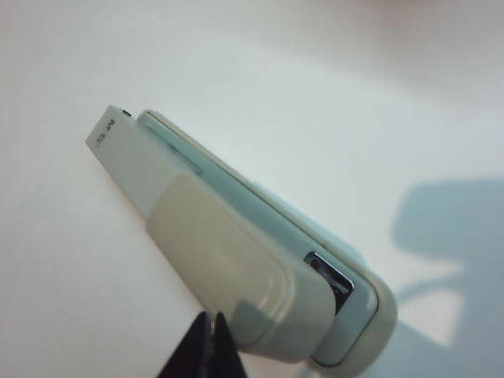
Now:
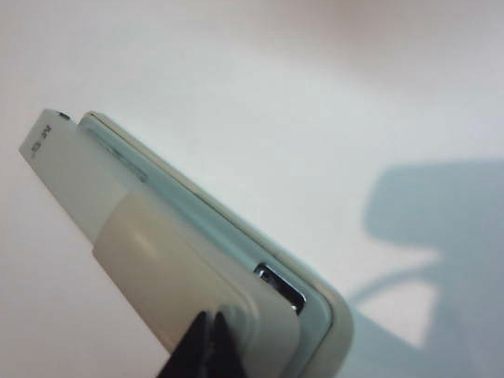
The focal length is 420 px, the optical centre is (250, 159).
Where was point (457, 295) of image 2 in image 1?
[486, 302]
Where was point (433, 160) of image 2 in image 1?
[468, 173]
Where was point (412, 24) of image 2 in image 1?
[454, 41]
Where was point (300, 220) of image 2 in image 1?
[335, 222]
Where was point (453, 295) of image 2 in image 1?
[482, 302]
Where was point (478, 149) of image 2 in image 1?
out of view
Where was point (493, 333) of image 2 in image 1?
out of view
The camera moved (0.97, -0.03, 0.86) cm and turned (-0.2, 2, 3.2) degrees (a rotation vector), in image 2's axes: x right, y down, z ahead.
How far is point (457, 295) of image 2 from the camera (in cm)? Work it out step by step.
Same point in image 1: (486, 302)
Lens distortion: small
Corrected for the turn = (486, 302) rotated by (0.2, -2, -3.2) degrees = (474, 285)
Disparity in x = 474 − 457 = 17 px
Pixels from centre = 474 − 250 = 224 px
Depth = (focal length × move right − pixels from centre × move ahead) / disparity = (420 × 0.97 − 224 × 0.86) / 17 = (407.4 − 192.64) / 17 = 214.76 / 17 = 12.6 cm
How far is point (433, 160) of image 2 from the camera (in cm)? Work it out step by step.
Same point in image 1: (468, 173)
Lens distortion: small
Corrected for the turn = (468, 173) rotated by (0.2, -2, -3.2) degrees = (450, 160)
Disparity in x = 450 − 433 = 17 px
Pixels from centre = 450 − 250 = 200 px
Depth = (focal length × move right − pixels from centre × move ahead) / disparity = (420 × 0.97 − 200 × 0.86) / 17 = (407.4 − 172) / 17 = 235.4 / 17 = 13.8 cm
